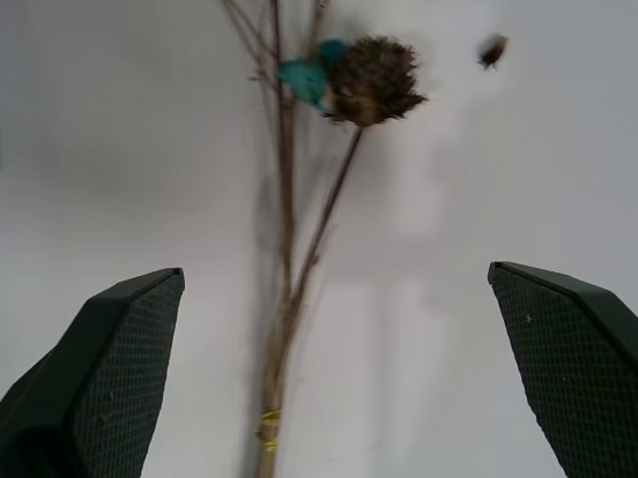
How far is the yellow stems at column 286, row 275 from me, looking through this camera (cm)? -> Somewhere near 16.0 centimetres.
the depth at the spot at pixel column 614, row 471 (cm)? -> Roughly 6.7 centimetres.
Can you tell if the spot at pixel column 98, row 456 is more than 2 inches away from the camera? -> yes
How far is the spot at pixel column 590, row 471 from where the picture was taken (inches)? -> I'd say 2.8 inches.
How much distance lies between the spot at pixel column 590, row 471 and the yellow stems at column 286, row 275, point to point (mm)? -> Close to 106 millimetres.
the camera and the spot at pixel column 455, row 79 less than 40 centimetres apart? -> yes
